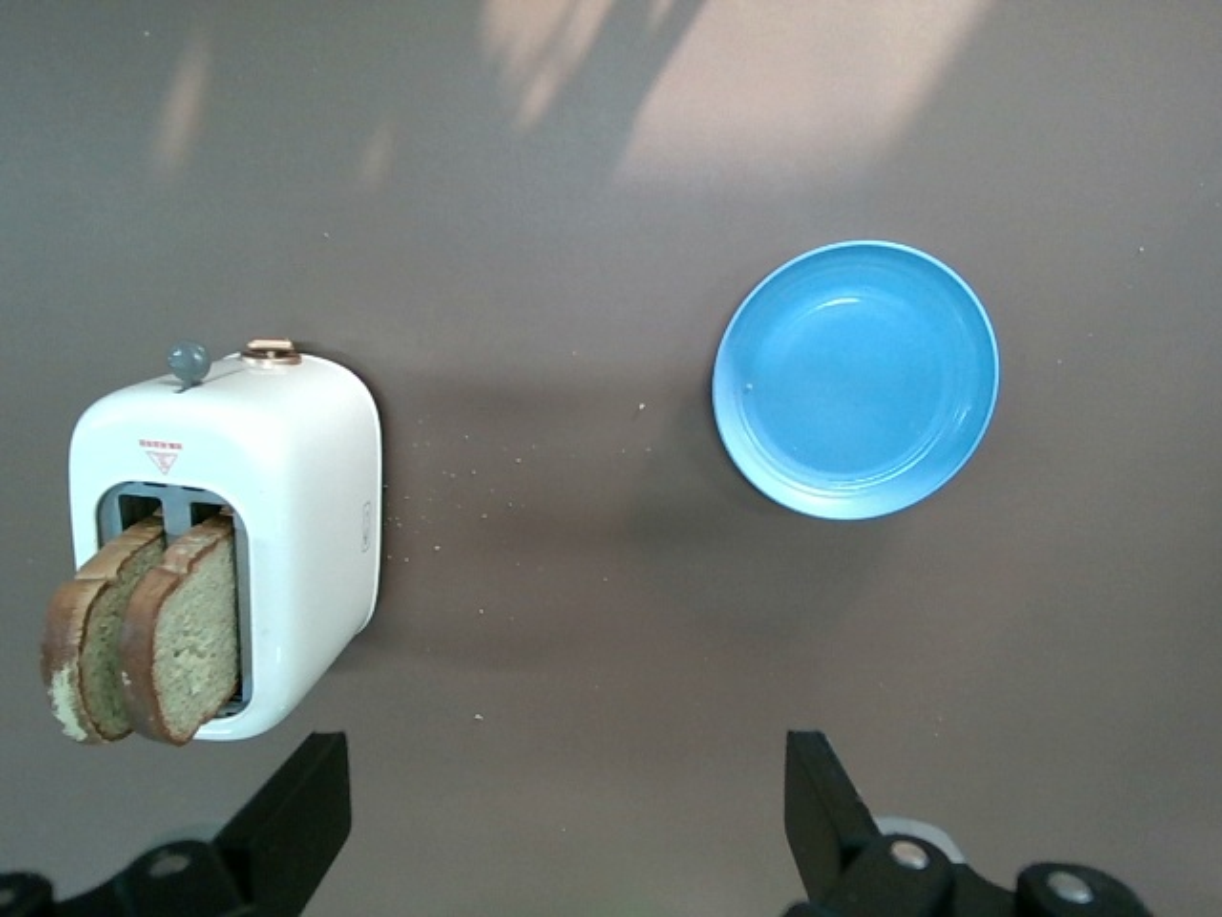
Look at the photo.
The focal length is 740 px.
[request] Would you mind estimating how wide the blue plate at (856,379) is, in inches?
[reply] 7.9 inches
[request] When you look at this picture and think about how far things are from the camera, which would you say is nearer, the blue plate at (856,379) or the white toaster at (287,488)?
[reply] The white toaster
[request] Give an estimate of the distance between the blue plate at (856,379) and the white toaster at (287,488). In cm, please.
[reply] 38.8 centimetres
